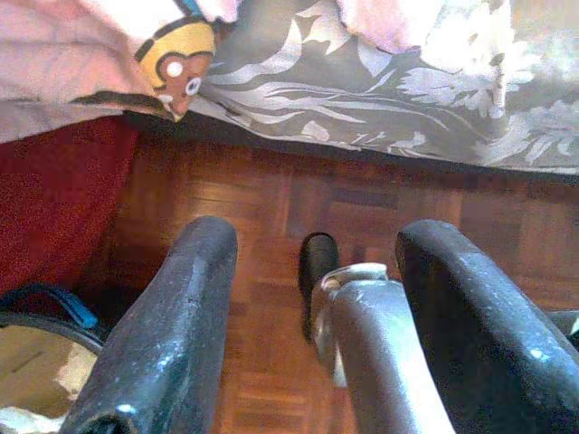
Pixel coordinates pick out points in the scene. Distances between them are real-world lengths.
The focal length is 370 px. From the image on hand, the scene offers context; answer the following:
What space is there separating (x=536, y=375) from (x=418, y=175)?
64.9cm

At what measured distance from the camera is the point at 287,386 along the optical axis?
0.664 m

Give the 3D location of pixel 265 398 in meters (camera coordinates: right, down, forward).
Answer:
(-0.047, 0.336, 0.664)

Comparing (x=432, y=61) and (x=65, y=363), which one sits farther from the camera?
(x=65, y=363)

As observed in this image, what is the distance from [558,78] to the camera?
26.9 centimetres

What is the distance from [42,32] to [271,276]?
51.0 cm

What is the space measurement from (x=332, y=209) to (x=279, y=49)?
42.3 cm

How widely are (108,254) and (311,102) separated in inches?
19.20

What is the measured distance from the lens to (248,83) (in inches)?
11.98

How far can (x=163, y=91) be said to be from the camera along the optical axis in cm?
23.6

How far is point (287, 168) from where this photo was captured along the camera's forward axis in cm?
65.2

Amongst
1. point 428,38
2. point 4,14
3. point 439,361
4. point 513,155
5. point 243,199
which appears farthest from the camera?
point 243,199

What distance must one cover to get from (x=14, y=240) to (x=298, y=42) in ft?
1.294

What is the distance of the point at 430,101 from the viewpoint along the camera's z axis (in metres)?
0.312

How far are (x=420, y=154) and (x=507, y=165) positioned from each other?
0.106 metres

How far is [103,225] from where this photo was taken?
608mm

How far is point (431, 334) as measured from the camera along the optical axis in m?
0.082

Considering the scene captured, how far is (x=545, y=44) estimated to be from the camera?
0.834 ft

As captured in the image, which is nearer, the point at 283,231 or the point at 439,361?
the point at 439,361

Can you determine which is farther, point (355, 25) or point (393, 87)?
point (393, 87)

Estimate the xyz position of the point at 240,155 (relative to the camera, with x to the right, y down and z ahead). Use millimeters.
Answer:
(-91, -106, 646)

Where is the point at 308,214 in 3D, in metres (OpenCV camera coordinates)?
(0.030, 0.000, 0.657)

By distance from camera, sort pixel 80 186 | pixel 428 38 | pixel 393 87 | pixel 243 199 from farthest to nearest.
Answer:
pixel 243 199 > pixel 80 186 > pixel 393 87 > pixel 428 38
